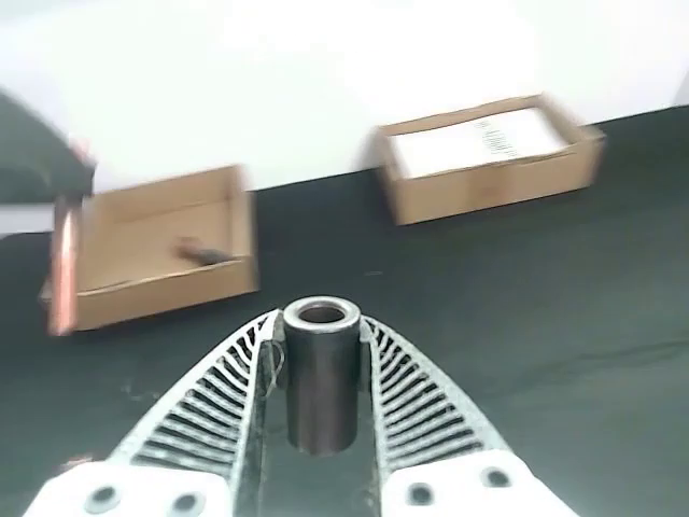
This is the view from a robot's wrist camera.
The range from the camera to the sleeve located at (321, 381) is 12.5 centimeters.
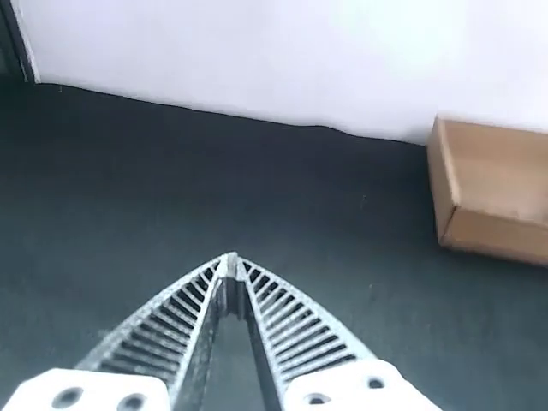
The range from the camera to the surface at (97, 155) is 43.7 centimeters.
